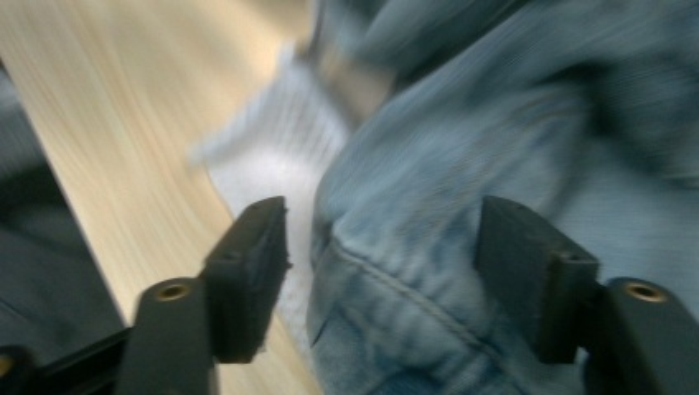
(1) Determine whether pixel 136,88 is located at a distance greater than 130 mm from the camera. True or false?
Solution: True.
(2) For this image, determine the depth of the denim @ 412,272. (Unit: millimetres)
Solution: Approx. 85 mm.
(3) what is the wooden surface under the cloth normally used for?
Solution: it's normally used for putting things on or working at.
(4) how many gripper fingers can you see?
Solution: there are two gripper fingers in view.
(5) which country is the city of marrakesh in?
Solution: morocco
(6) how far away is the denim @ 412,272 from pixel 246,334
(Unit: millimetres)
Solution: Approx. 40 mm.
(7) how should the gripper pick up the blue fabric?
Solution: pinch a raised fold
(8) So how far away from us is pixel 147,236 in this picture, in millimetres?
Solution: Approx. 174 mm.
